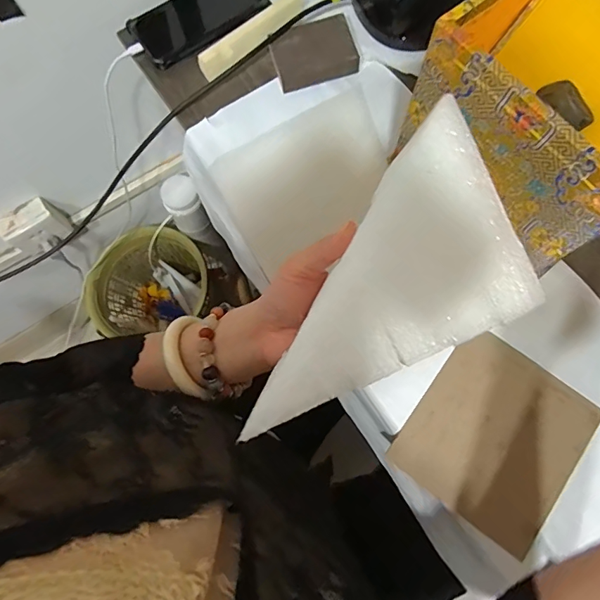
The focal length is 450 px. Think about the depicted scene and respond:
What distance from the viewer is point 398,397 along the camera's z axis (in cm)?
49.9

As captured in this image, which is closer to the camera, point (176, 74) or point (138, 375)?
point (138, 375)

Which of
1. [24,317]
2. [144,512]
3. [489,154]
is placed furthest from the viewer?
[24,317]

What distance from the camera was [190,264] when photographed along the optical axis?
111.4 centimetres

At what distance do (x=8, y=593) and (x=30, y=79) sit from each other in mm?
612

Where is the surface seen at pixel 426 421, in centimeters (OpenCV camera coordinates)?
(12.8, 12.2, 44.9)

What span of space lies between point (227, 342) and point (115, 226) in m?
0.704

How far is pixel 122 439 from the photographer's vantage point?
0.274 meters

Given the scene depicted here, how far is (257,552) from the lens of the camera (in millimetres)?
267

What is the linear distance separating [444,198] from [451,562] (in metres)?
0.438

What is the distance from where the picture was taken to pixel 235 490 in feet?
0.963

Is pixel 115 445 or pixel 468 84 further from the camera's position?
pixel 468 84

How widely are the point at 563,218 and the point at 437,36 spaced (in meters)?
0.160

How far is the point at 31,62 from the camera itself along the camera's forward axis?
1.855 feet

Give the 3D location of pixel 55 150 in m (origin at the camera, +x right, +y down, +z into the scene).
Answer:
(-0.364, -0.224, 0.675)

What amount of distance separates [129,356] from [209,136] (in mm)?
302

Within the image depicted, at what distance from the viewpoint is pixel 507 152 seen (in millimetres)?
326

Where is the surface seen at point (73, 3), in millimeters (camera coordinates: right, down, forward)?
(-271, -356, 536)

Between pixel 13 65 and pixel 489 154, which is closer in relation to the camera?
pixel 489 154

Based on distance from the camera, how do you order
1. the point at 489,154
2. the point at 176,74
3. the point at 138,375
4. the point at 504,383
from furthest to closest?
the point at 176,74 > the point at 504,383 > the point at 138,375 > the point at 489,154

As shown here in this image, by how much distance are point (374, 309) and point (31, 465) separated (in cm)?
18.9

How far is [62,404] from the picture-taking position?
269 mm

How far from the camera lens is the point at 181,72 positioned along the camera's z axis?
1.796 feet
